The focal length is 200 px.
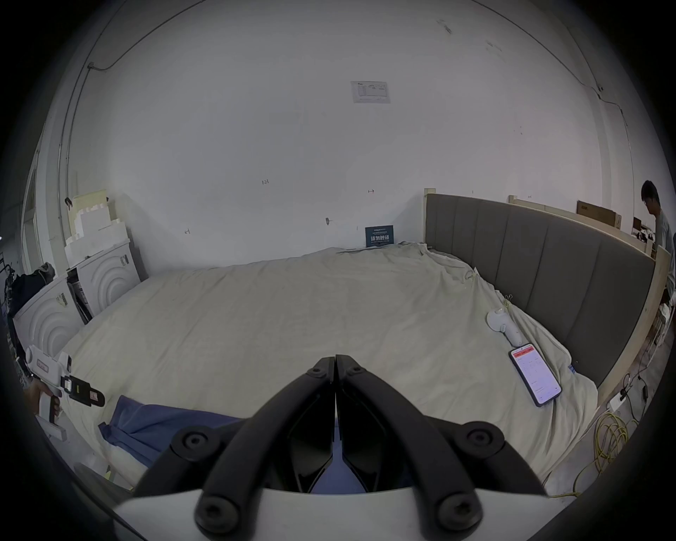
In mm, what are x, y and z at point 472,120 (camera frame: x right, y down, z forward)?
(926, -1041, 915)

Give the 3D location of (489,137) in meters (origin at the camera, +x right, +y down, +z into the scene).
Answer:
(1.094, -0.964, 0.958)

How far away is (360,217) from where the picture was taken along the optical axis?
1.171 metres

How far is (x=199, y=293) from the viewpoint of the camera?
2.570 ft

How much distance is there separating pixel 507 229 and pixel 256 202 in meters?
1.231

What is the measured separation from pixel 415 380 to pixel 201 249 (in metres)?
1.431

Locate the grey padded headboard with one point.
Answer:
[541,271]

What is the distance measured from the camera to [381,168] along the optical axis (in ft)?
3.486

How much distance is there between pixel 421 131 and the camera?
38.20 inches

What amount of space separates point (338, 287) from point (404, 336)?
328mm

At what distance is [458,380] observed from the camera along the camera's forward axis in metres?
0.322

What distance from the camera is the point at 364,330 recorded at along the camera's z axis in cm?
50.3

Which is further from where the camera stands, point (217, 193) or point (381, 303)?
point (217, 193)

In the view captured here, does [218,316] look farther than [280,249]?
No

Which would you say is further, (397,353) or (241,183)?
(241,183)

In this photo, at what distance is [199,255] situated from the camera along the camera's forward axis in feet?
3.908

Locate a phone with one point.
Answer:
[535, 375]

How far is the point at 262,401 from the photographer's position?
1.081ft

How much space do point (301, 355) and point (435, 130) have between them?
1.394 meters
